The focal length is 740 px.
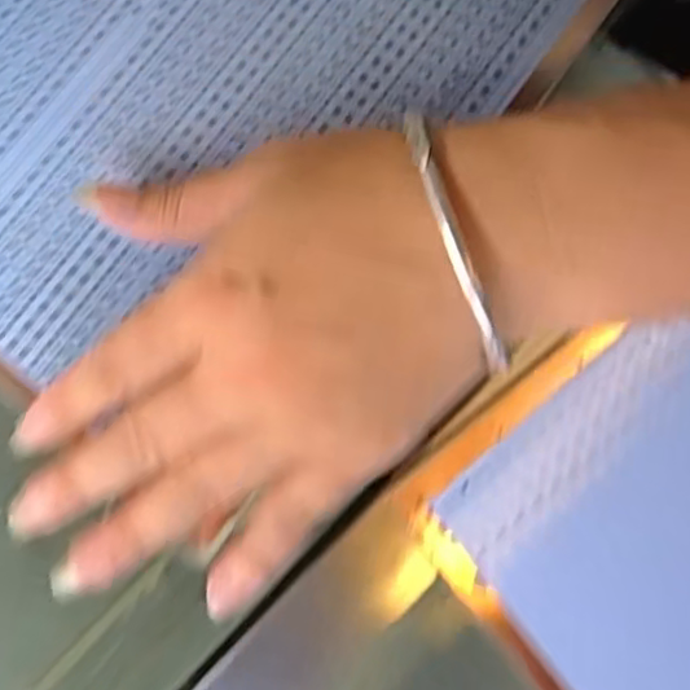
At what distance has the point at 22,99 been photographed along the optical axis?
227 mm

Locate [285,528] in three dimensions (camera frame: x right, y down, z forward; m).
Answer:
(-0.019, 0.049, 0.229)

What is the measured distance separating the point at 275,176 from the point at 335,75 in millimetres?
72

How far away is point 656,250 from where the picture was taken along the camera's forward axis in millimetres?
187

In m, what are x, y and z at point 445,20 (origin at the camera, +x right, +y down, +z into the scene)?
(0.037, -0.116, 0.260)

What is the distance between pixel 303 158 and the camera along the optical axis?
200mm

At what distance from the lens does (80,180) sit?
0.235 m

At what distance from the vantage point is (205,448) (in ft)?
0.709

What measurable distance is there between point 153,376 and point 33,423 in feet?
0.160

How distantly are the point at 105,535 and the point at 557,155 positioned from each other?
0.532 ft

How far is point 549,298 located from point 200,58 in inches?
5.42

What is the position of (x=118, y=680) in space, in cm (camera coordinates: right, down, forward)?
(-7.4, 10.2, 25.5)

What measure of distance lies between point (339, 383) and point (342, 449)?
2.0 centimetres

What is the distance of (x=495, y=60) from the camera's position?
264mm

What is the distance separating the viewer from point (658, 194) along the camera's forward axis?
0.183 metres

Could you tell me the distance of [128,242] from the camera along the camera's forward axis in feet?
0.789

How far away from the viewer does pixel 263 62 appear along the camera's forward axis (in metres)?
0.246

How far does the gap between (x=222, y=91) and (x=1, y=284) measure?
10.1cm
